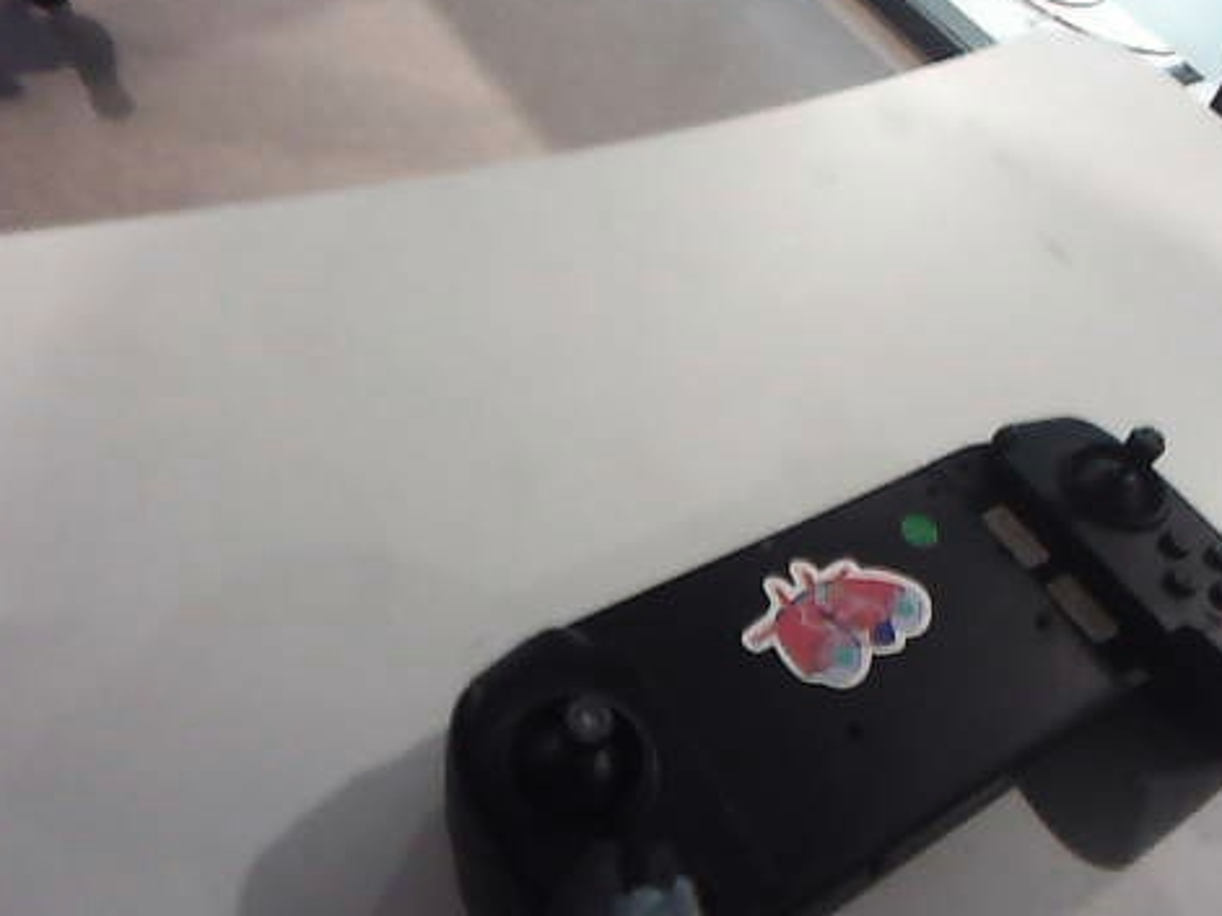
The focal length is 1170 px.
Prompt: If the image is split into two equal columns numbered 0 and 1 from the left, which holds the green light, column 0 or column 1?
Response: Column 1.

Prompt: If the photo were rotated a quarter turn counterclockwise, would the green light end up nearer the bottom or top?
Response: Top.

